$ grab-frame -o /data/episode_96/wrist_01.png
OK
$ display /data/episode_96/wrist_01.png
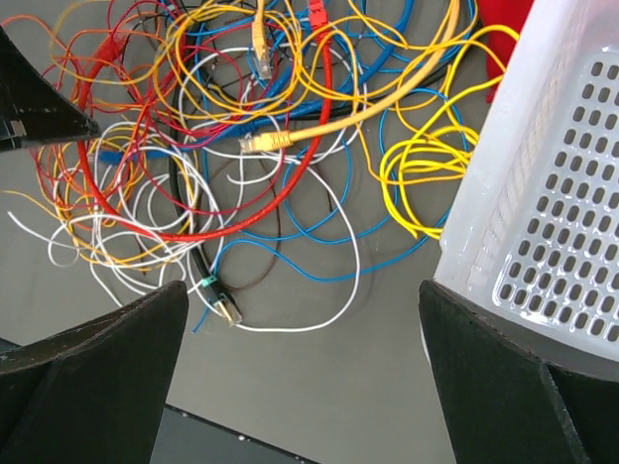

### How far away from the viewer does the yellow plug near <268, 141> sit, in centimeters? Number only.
29.6

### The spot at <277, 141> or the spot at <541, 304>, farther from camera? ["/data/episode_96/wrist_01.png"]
spot at <277, 141>

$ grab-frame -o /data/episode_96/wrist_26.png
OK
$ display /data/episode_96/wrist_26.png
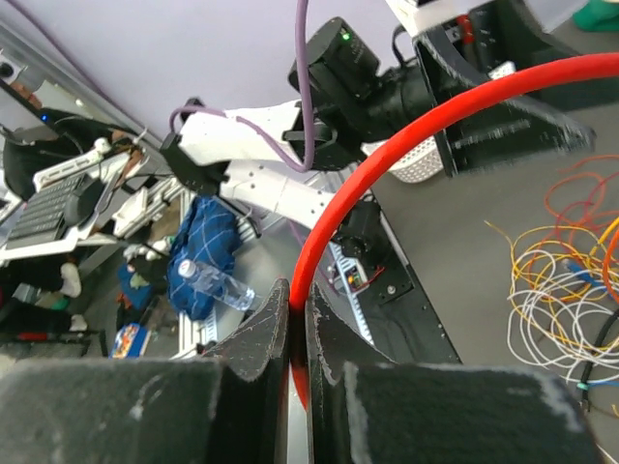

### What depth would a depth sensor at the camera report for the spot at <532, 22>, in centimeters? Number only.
29.2

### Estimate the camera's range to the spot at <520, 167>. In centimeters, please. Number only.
63.2

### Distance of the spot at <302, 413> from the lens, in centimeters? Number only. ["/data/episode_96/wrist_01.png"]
29.6

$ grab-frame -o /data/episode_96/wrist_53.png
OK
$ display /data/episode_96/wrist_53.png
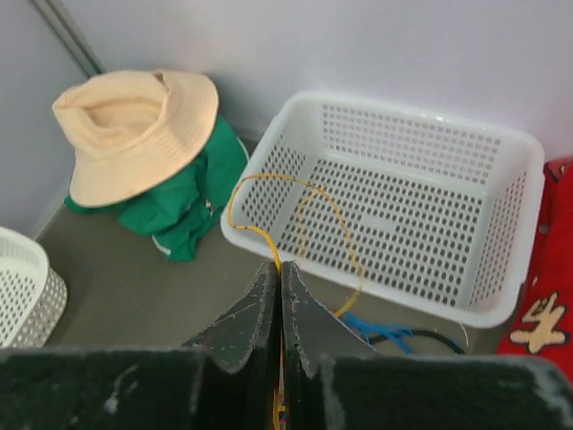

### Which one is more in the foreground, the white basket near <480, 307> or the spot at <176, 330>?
white basket near <480, 307>

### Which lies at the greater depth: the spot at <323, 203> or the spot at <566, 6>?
spot at <323, 203>

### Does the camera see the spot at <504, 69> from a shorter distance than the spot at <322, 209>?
Yes

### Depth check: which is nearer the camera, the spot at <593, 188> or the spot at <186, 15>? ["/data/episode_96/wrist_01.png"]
spot at <593, 188>

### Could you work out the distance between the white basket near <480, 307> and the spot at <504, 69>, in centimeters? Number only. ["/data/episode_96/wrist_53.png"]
26.8

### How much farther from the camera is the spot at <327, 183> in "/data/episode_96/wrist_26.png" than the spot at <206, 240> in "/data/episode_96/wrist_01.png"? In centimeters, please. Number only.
58.3

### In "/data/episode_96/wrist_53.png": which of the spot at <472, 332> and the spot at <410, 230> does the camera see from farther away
spot at <410, 230>

